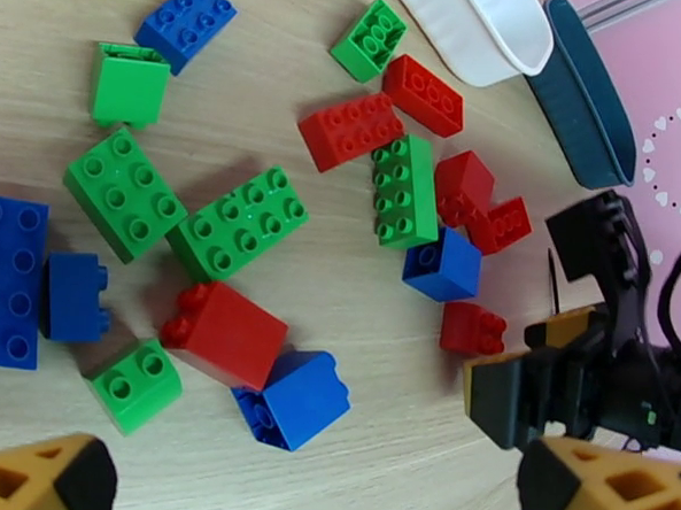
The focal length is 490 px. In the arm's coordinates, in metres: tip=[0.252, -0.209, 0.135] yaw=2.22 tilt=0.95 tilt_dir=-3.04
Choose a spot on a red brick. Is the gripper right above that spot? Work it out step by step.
Red brick: at (223, 332)
Spot straight below the gripper: (155, 418)
Gap right in the image ~ 0.024 m
Gap up in the image ~ 0.036 m
Image right, in the arm's axes = (cos(yaw), sin(yaw)) = (cos(2.22), sin(2.22)) = (-0.605, 0.797)
Image up, in the arm's axes = (-sin(yaw), cos(yaw)) = (-0.797, -0.605)
Move = gap right * image right + gap up * image up = 0.024 * (-0.605, 0.797) + 0.036 * (-0.797, -0.605) = (-0.043, -0.003) m
Goal = tip + move = (0.252, -0.209) + (-0.043, -0.003) = (0.209, -0.212) m
Length of the move = sqrt((-0.043)**2 + (-0.003)**2) = 0.043 m
Lined up (within 0.02 m)? 0.043 >= 0.02, so no
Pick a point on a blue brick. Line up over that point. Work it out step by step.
Blue brick: at (296, 396)
Spot straight below the gripper: (155, 418)
Gap right in the image ~ 0.059 m
Gap up in the image ~ 0.010 m
Image right, in the arm's axes = (cos(yaw), sin(yaw)) = (cos(2.22), sin(2.22)) = (-0.605, 0.797)
Image up, in the arm's axes = (-sin(yaw), cos(yaw)) = (-0.797, -0.605)
Move = gap right * image right + gap up * image up = 0.059 * (-0.605, 0.797) + 0.010 * (-0.797, -0.605) = (-0.044, 0.041) m
Goal = tip + move = (0.252, -0.209) + (-0.044, 0.041) = (0.208, -0.168) m
Length of the move = sqrt((-0.044)**2 + 0.041**2) = 0.060 m
Lined up before moving (within 0.02 m)? 0.060 >= 0.02, so no
